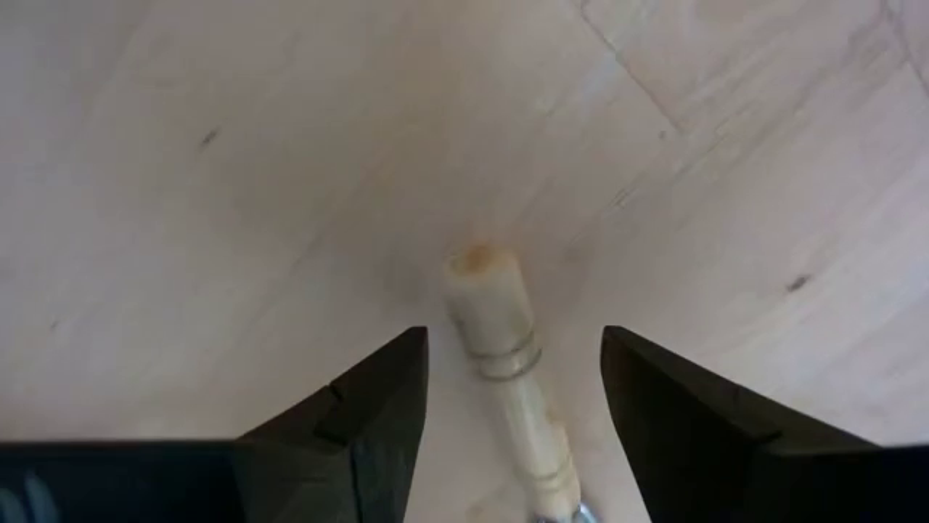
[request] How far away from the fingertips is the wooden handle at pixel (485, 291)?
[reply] 0.014 m
